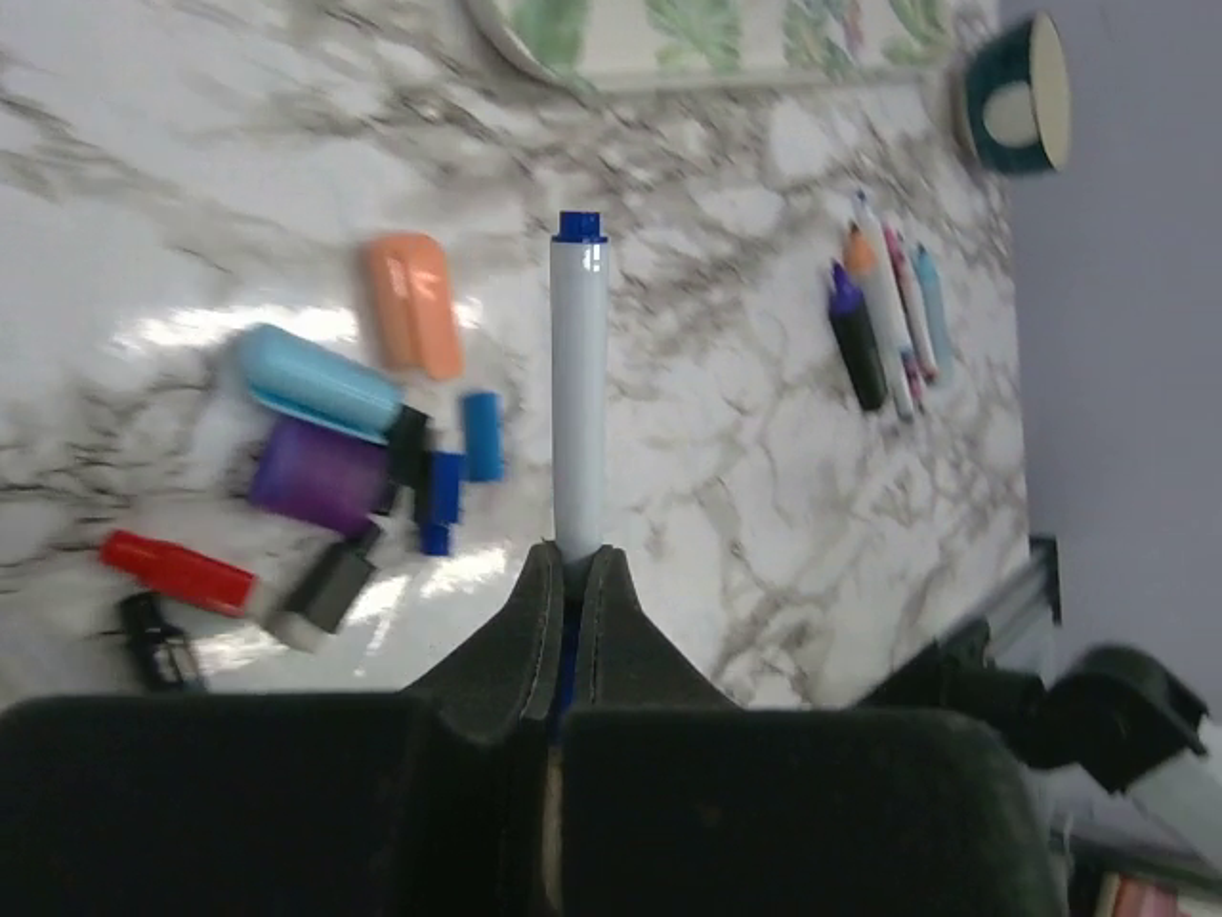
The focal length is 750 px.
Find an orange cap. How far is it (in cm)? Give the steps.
Pixel: (409, 272)
Opposite edges: (401, 233), (426, 370)
Size in the image = sqrt((426 - 401)^2 + (370 - 233)^2) = 139 px
True size: about 4.1 cm
Distance from the camera = focal length * true size / size in the image = 750 * 4.1 / 139 = 22.1 cm
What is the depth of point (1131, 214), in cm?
66.4
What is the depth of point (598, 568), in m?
0.125
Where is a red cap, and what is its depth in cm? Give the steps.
Pixel: (176, 572)
Opposite edges: (166, 595), (184, 549)
Size in the image = sqrt((184 - 166)^2 + (595 - 549)^2) = 49 px
True size: about 1.2 cm
Distance from the camera = focal length * true size / size in the image = 750 * 1.2 / 49 = 18.4 cm
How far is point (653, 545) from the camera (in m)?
0.324
